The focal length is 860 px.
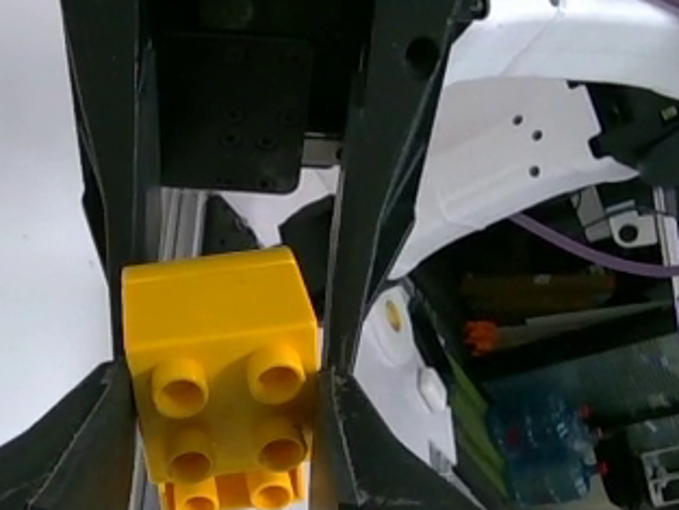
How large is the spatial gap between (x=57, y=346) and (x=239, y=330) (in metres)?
0.408

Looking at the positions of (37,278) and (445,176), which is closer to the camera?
(37,278)

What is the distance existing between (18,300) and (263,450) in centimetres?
38.8

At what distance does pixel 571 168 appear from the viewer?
51.9cm

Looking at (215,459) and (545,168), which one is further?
(545,168)

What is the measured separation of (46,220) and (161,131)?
346mm

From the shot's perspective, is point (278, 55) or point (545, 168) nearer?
point (278, 55)

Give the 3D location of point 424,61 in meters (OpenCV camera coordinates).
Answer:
(0.018, -0.042, 0.191)

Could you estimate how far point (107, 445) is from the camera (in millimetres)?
113

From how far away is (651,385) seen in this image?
4.593 meters

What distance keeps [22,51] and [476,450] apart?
398.7cm

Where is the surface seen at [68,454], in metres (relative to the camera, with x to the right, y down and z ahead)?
(-0.032, 0.023, 0.097)

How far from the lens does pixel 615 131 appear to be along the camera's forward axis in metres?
0.494

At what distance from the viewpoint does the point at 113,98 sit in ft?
0.597

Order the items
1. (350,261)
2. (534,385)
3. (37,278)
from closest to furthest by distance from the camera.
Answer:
(350,261) → (37,278) → (534,385)

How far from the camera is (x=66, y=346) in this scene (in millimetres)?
518

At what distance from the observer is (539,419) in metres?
4.747

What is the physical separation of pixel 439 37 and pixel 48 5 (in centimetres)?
51.8

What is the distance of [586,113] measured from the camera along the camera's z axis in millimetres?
512

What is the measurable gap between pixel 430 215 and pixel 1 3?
32.9 cm

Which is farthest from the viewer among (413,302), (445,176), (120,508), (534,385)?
(534,385)

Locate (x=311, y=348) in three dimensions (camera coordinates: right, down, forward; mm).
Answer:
(-5, 15, 140)

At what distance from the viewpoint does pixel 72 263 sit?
1.807 ft
